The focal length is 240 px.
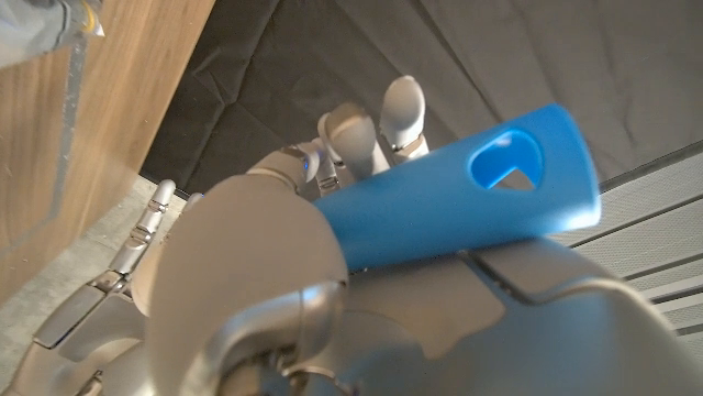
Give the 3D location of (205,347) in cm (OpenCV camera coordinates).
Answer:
(-2.6, 2.4, 4.5)

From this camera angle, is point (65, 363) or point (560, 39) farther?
point (560, 39)

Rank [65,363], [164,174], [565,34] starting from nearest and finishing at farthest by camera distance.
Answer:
[65,363] < [565,34] < [164,174]

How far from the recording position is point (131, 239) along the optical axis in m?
0.234

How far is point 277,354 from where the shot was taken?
0.051 m

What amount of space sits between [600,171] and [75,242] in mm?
1240

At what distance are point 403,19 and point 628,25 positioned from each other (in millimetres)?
353

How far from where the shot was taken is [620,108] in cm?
46.6

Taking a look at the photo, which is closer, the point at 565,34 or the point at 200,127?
the point at 565,34

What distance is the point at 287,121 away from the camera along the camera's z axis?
0.563 meters

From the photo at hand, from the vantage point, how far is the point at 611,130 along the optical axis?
494 millimetres

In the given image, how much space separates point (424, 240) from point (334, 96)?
491mm

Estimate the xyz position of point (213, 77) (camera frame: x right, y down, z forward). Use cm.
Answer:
(-28.1, -24.6, 51.8)

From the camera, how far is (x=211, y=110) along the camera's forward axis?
0.568 m

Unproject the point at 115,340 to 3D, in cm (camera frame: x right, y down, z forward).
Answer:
(-19.7, 10.7, 21.0)

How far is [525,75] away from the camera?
1.476 ft

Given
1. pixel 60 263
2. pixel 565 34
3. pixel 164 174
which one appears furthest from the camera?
pixel 164 174

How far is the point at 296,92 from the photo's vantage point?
0.518 m

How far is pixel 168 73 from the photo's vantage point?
17.57 inches

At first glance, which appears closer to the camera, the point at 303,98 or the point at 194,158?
the point at 303,98

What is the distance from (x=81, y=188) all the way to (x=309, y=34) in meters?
0.486

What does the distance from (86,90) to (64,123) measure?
4.7 centimetres

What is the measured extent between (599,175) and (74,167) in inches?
40.02
